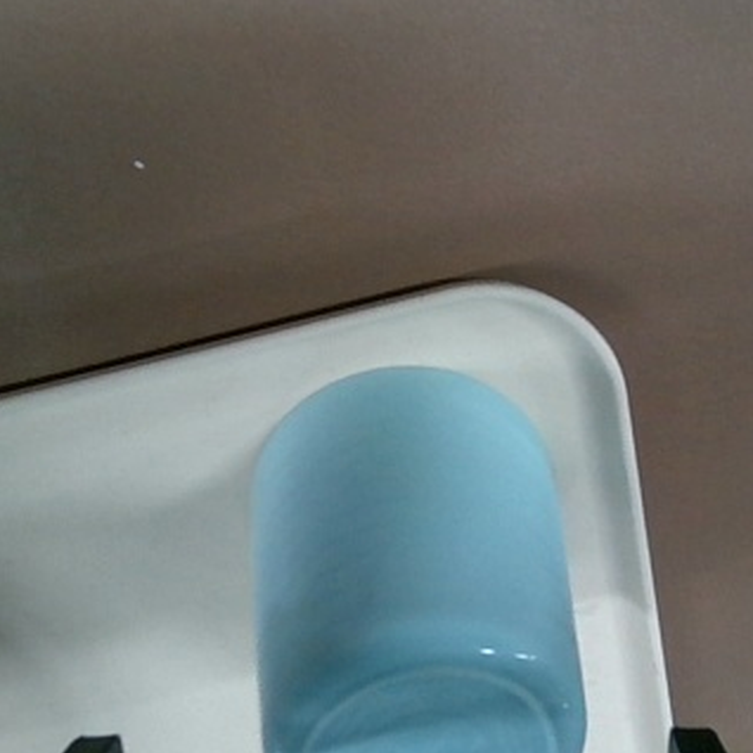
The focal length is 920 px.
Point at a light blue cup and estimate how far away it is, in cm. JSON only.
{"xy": [417, 652], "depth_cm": 14.5}
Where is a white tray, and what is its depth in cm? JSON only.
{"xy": [29, 552], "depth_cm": 22.3}
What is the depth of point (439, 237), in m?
0.206
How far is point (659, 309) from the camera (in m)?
0.220
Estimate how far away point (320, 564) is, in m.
0.165
